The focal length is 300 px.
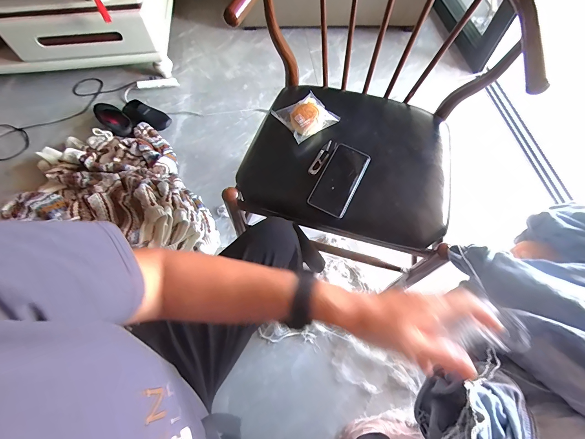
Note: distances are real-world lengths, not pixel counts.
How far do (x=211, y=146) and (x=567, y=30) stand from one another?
1437 mm

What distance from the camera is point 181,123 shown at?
120.5 centimetres

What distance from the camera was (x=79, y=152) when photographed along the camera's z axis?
992 mm

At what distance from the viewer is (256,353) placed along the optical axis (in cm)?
83.7

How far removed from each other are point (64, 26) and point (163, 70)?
0.33 m

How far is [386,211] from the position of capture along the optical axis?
576mm

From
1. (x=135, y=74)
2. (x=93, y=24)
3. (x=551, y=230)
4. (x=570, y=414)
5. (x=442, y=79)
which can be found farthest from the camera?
(x=442, y=79)

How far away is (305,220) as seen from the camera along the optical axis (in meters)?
0.62

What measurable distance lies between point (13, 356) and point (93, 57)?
1.30 m

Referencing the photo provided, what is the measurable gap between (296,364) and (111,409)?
2.259ft

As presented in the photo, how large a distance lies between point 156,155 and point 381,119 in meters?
0.77

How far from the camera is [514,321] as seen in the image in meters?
0.35

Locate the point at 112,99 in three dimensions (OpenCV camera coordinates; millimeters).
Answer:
(-731, -486, 1200)

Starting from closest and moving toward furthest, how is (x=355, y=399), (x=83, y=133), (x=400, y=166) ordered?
(x=400, y=166), (x=355, y=399), (x=83, y=133)

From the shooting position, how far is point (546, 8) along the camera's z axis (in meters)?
1.06

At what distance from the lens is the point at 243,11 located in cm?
50.1

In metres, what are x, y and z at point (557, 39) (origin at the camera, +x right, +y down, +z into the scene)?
(1.026, -0.698, 1.145)

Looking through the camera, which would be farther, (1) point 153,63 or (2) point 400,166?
(1) point 153,63

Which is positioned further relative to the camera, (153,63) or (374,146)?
(153,63)

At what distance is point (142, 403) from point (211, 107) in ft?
3.91

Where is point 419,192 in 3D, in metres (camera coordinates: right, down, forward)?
(0.255, -0.055, 0.593)

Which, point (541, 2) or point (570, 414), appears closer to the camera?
point (570, 414)

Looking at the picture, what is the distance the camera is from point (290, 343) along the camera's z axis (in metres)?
0.86
